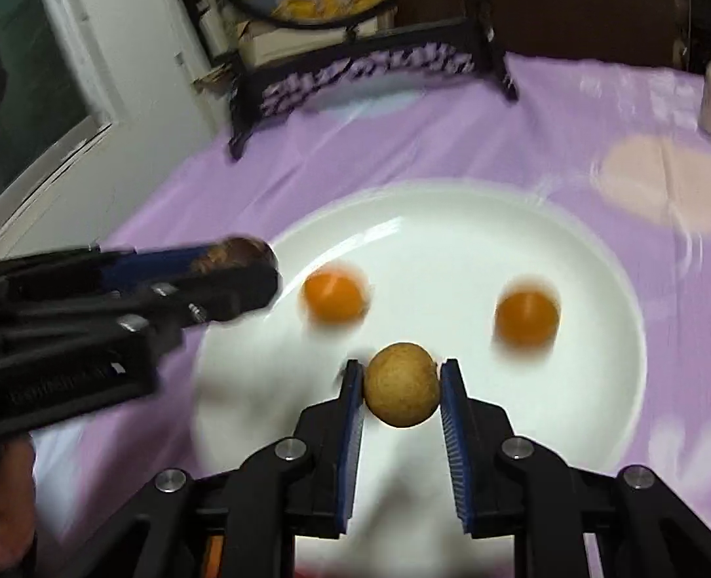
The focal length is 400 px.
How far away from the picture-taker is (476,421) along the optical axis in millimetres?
91

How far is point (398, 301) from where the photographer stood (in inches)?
10.41

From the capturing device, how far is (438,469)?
185mm

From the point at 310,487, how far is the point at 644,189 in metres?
0.347

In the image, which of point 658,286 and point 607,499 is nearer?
point 607,499

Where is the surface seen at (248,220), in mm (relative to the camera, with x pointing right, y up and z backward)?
(-105, 65, -380)

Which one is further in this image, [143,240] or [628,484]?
[143,240]

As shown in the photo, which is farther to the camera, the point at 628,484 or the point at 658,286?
the point at 658,286

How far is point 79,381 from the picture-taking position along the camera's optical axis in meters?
0.074

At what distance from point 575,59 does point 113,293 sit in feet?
3.919

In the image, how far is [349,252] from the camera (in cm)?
29.7

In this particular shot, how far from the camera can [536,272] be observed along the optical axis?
0.240m

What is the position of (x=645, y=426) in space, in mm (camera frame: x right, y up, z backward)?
(151, -77, -164)

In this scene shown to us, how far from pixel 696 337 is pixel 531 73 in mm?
451

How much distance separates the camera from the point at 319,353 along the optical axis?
0.254 metres

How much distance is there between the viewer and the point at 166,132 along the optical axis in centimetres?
127.1

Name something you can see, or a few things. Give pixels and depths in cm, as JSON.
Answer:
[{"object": "small tan round fruit", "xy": [401, 384], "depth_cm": 11.5}]

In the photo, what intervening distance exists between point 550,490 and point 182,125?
1.567m
